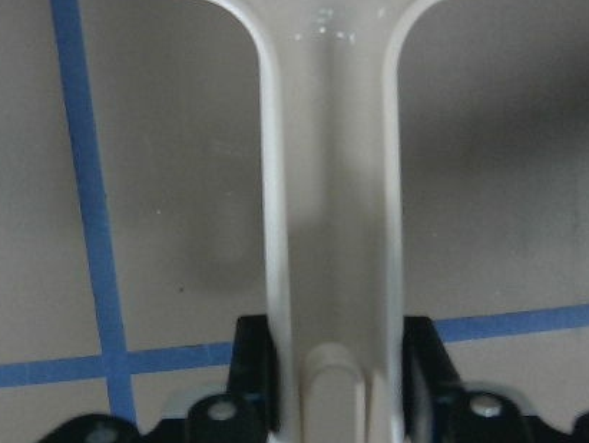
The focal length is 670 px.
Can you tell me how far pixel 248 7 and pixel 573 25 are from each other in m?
0.155

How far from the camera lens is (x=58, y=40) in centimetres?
23.9

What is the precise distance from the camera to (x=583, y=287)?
10.91 inches

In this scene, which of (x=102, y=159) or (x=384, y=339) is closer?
(x=384, y=339)

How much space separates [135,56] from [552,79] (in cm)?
15.8

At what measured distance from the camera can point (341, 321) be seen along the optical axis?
163mm

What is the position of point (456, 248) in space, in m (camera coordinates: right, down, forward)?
(0.065, 0.011, 0.269)

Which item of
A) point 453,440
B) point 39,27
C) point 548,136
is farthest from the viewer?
point 548,136

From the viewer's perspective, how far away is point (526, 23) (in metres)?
0.249

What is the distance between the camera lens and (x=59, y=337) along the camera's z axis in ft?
0.873

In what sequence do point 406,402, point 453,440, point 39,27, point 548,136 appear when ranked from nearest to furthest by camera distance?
point 453,440 → point 406,402 → point 39,27 → point 548,136

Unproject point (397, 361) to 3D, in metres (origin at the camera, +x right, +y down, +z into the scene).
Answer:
(0.024, 0.033, 0.158)

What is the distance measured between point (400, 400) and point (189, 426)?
66 mm

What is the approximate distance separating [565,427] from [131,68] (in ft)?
0.765

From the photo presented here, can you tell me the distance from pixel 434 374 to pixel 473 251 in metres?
0.150

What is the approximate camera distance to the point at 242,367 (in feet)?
0.425

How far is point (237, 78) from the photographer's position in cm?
24.7

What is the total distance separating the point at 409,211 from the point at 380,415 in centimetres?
11.6

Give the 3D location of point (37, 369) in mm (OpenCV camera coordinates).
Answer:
(-102, 59, 269)

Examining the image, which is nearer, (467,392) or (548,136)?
(467,392)

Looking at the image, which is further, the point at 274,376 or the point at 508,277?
the point at 508,277

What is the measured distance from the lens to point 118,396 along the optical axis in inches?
10.78

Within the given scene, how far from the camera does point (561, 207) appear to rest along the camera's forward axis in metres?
0.268
